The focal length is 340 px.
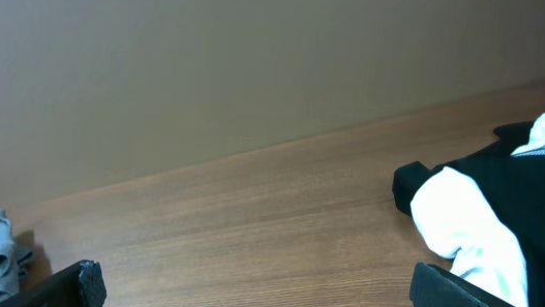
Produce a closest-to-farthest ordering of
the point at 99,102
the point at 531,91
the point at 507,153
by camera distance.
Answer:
1. the point at 507,153
2. the point at 531,91
3. the point at 99,102

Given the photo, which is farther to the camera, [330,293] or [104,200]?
[104,200]

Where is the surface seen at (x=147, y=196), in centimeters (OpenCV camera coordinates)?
(-23.1, 8.0, 60.8)

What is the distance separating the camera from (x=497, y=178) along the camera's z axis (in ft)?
1.117

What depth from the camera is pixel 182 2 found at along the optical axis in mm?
524

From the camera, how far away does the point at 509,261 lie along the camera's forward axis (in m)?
0.247

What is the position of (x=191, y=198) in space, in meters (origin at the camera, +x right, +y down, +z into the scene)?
(-0.134, 0.075, 0.549)

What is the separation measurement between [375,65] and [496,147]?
0.721 feet

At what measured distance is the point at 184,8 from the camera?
0.528m

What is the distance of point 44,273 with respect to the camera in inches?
18.86

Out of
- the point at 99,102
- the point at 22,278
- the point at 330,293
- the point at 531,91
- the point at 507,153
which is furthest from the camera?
the point at 99,102

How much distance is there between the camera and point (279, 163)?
566 mm

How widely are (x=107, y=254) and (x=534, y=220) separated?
505 mm

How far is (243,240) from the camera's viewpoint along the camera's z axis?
41.6 cm

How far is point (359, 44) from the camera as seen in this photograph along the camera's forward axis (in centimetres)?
54.1

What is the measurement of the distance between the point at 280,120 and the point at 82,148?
0.417 metres

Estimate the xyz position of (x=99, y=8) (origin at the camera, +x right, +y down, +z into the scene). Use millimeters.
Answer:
(-283, -238, 536)

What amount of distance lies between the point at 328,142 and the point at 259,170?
0.128m

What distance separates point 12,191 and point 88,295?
868 millimetres

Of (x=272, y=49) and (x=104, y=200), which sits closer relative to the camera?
(x=272, y=49)

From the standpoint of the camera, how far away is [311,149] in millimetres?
577

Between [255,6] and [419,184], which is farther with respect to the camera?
[255,6]

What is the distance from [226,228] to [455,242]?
26.8 cm
